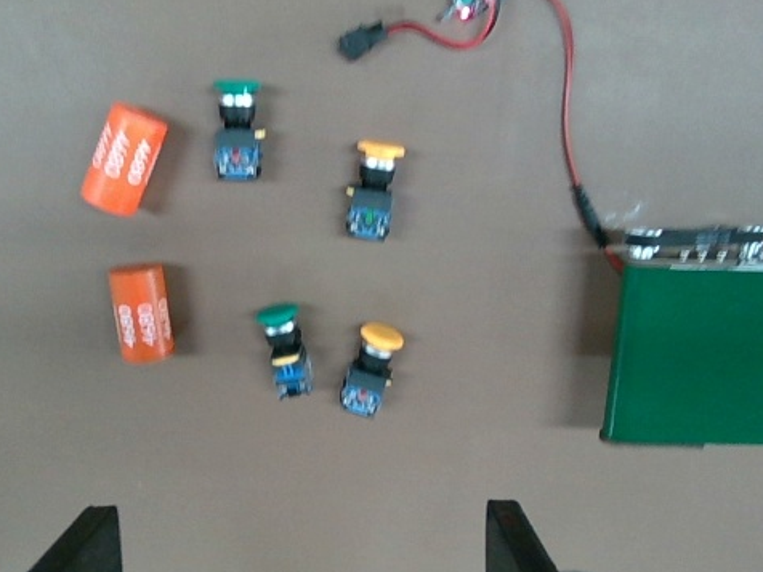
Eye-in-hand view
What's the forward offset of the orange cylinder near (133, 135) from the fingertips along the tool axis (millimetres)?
around 336 millimetres

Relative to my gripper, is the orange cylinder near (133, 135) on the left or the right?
left

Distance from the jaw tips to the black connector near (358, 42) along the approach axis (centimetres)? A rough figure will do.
around 35 centimetres

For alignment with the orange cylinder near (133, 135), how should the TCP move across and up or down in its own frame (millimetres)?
left 157 millimetres, up 149 millimetres

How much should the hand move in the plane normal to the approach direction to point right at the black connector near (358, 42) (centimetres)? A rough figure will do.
right 2 centimetres, up 22 centimetres

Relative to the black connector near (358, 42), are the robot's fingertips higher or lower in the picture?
lower

